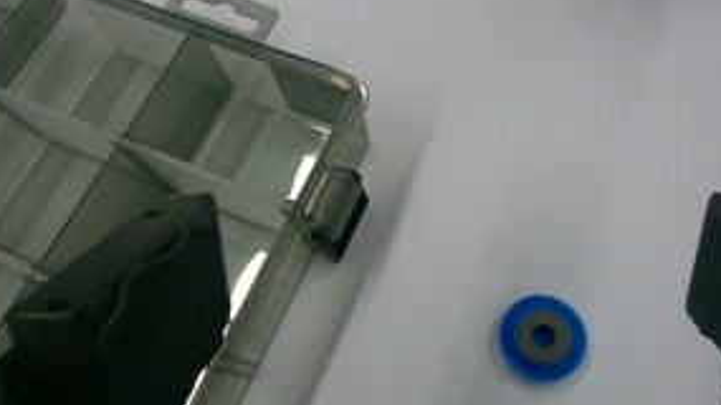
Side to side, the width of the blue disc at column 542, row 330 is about 29 mm.
